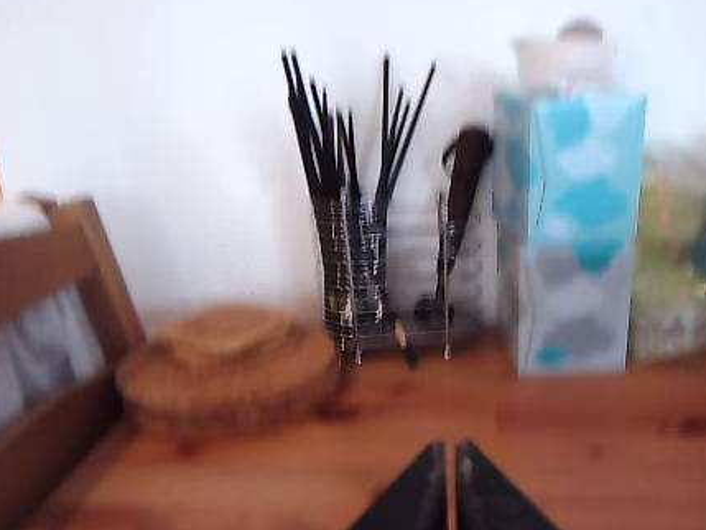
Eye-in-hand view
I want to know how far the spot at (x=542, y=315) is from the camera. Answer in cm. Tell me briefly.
About 62.2cm from the camera.

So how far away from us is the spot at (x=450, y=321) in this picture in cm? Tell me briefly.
I'd estimate 70.4cm.

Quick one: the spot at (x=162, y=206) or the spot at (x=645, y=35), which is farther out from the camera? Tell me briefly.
My answer is the spot at (x=162, y=206).

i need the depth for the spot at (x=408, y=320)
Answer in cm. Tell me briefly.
The depth is 70.4cm.

